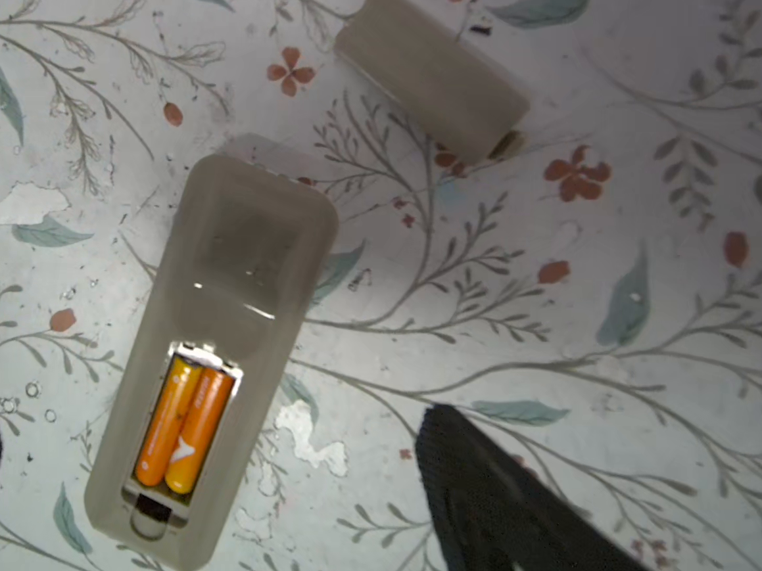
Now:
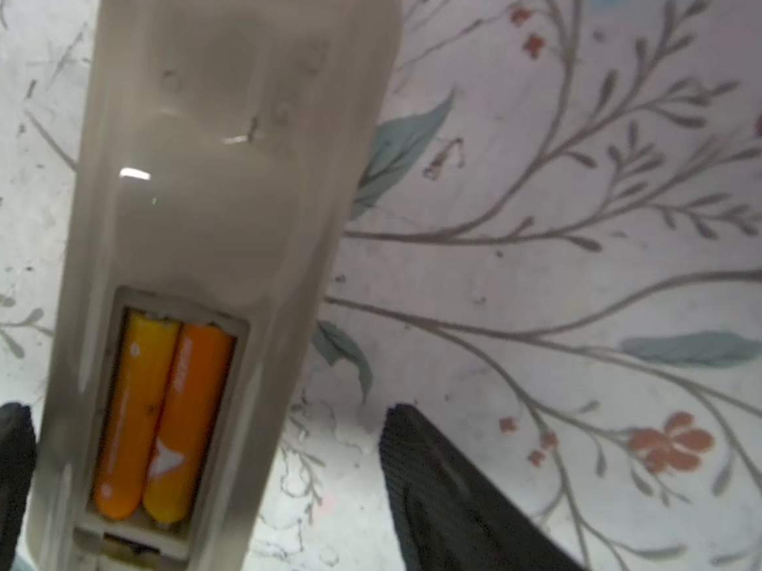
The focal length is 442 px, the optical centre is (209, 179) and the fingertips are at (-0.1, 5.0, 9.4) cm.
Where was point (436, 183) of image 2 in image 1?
[355, 293]
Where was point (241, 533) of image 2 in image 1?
[222, 508]
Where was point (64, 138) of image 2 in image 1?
[139, 249]
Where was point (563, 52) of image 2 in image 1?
[424, 226]
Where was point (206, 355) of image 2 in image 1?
[216, 388]
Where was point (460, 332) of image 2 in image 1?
[372, 388]
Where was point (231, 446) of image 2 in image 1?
[224, 445]
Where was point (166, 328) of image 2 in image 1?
[195, 369]
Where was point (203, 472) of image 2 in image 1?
[204, 462]
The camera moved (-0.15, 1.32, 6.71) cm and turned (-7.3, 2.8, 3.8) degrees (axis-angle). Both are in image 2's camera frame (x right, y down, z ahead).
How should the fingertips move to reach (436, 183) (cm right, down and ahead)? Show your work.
In image 1: (355, 293)
Lens distortion: small
With the camera's turn undone = (355, 293) rotated by (7.3, -2.8, -3.8) degrees = (334, 225)
Parallax in x = 334 − 436 = -102 px
Pixels from centre = 334 − 209 = 125 px
Depth = (focal length × move right − pixels from centre × move ahead) / parallax = (442 × (-0.15) − 125 × 6.71) / (-102) = (-66.3 − 838.75) / (-102) = -905.05 / (-102) = 8.9 cm
Right of the camera = (x − centre x) × depth / focal length = (436 − 209) × 8.9 / 442 = 4.6 cm
Down from the camera = (y − centre y) × depth / focal length = (183 − 179) × 8.9 / 442 = 0.1 cm
From the fingertips = (right, down, depth) − fingertips = (4.6, 0.1, 8.9) − (-0.1, 5.0, 9.4) = (4.7, -4.9, -0.5) cm
Between the fingers? no
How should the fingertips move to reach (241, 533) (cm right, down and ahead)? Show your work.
In image 1: (222, 508)
Lens distortion: small, but non-square pixels can throw off triangulation
Depth ≈ 8.9 cm
Right of the camera ≈ 0.6 cm
Down from the camera ≈ 6.7 cm
From the fingertips = (right, down, depth) − fingertips = (0.6, 6.7, 8.9) − (-0.1, 5.0, 9.4) = (0.7, 1.7, -0.5) cm
Between the fingers? maybe
